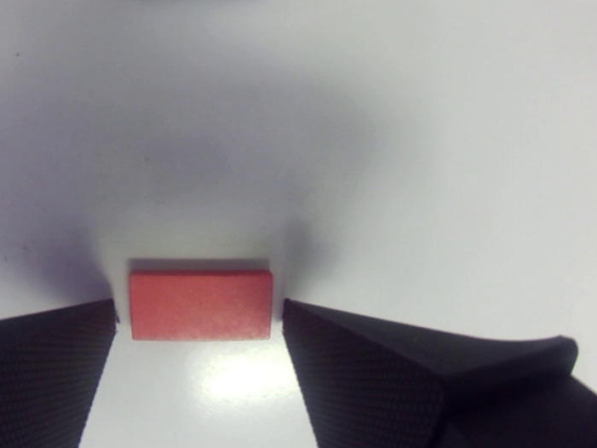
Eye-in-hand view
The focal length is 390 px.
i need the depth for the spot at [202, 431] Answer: Approximately 4.8 inches.
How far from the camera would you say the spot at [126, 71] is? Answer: Approximately 3.9 inches.
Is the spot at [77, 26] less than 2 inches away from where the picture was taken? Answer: No.
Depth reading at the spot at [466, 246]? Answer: Approximately 5.5 inches.
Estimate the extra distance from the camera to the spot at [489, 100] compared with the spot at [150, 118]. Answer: Approximately 1.3 inches.
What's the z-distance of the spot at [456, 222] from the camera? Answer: Approximately 5.4 inches.
